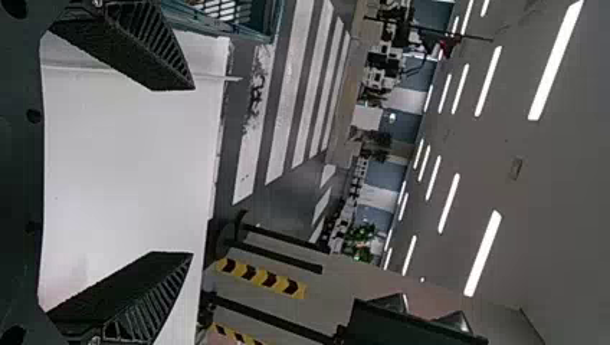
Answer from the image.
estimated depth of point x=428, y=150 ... 413.0 inches
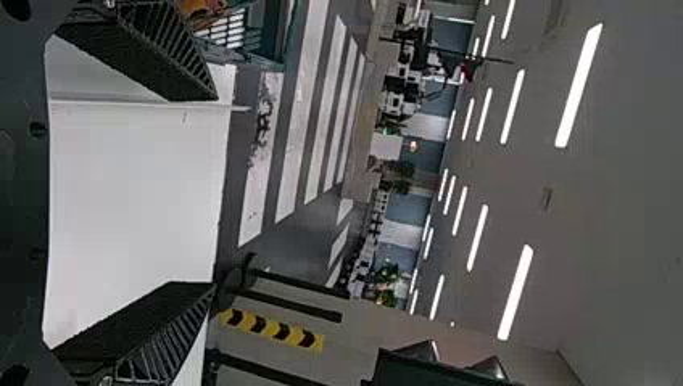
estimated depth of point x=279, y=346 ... 98.8 inches
